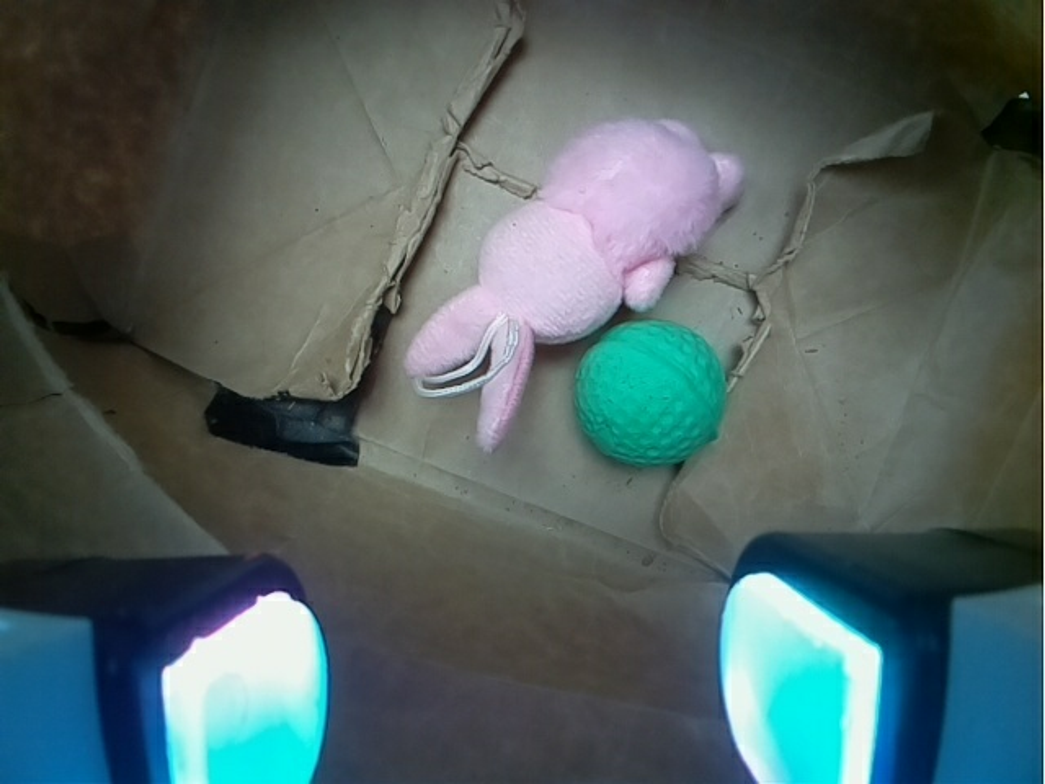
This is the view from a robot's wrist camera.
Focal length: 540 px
Prompt: Edge to edge, how wide is the green ball, in mm? Format: JSON
Response: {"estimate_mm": 38}

Prompt: How far away from the viewer does the green ball sit, in mm? Format: JSON
Response: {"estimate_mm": 130}

